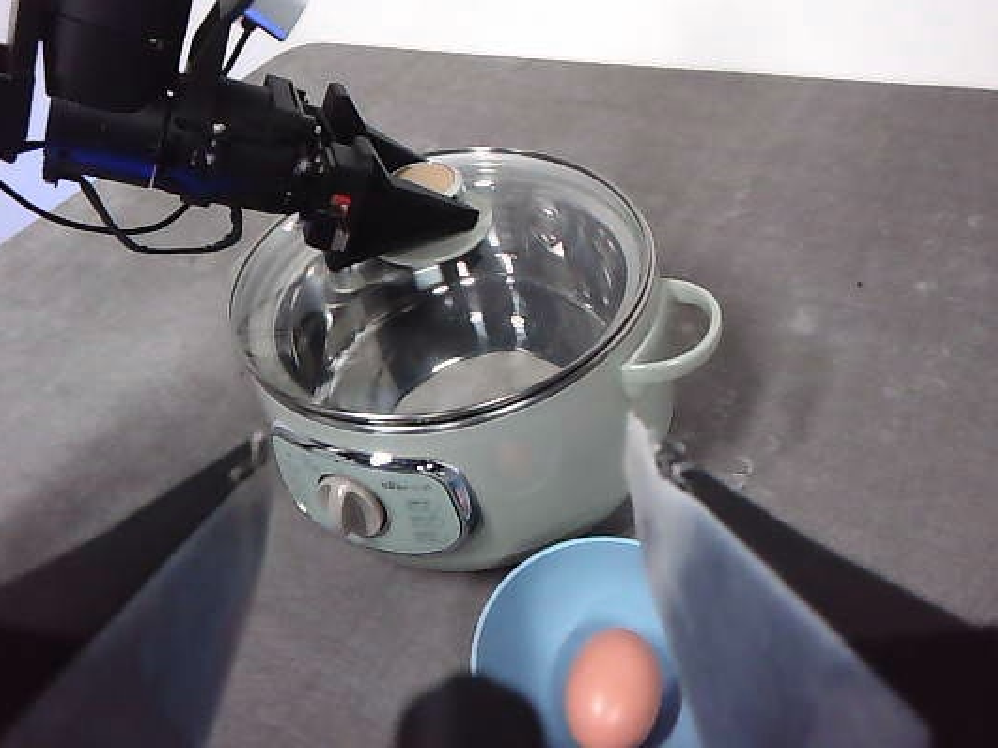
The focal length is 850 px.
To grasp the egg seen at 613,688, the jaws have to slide right.
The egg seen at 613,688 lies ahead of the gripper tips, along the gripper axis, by 7 in.
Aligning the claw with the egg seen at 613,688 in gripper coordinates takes 3 in right and 9 in down.
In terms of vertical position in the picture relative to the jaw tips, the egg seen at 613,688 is further down.
